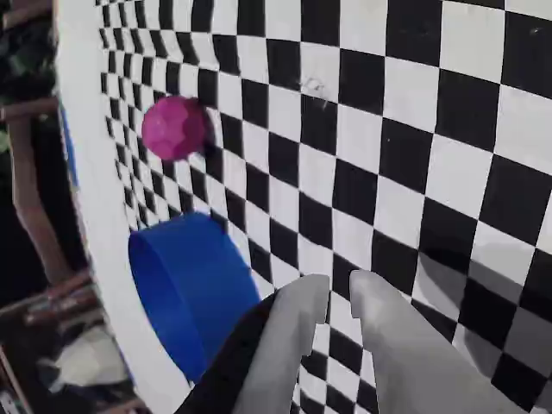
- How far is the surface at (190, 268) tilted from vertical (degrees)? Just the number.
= 1
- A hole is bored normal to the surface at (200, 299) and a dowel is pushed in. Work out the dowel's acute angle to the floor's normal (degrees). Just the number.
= 89
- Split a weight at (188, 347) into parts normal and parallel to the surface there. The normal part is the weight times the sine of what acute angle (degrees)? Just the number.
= 1
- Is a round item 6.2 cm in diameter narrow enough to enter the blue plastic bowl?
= yes
